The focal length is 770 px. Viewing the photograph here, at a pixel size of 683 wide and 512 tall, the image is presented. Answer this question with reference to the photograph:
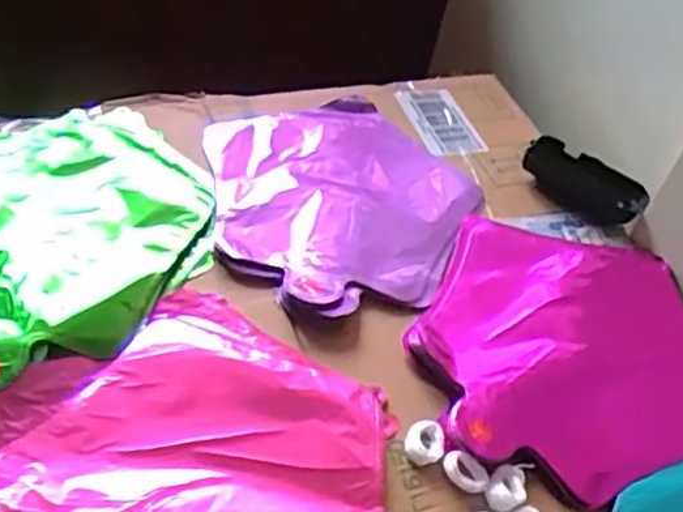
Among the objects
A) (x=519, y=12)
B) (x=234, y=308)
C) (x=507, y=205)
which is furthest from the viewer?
(x=519, y=12)

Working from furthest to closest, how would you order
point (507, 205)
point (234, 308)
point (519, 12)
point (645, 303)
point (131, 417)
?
point (519, 12)
point (507, 205)
point (645, 303)
point (234, 308)
point (131, 417)

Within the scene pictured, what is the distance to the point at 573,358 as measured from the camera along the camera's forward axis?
1.880 ft

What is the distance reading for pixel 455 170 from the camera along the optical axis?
72.4 cm

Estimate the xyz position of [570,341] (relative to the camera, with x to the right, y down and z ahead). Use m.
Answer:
(0.171, 0.064, 0.584)

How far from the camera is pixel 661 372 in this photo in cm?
58.3

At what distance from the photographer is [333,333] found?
0.558 m

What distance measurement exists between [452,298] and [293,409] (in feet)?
0.540

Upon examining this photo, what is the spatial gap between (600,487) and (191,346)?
11.44 inches

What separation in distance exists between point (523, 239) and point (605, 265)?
0.238 ft

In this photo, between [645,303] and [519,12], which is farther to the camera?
[519,12]

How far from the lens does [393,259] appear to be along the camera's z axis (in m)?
0.618

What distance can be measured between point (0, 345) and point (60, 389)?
1.97 inches

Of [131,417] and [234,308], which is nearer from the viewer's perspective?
[131,417]

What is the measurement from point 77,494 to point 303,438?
14.1 centimetres

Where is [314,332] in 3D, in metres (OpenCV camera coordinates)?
(-0.020, 0.056, 0.560)

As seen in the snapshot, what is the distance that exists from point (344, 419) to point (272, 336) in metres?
0.085

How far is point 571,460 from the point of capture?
0.515 metres

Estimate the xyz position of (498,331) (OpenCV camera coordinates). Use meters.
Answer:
(0.117, 0.056, 0.578)

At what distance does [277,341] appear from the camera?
1.801ft

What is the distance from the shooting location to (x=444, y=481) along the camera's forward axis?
0.498 m

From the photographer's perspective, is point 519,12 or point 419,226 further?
point 519,12

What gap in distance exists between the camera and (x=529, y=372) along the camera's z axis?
1.819ft
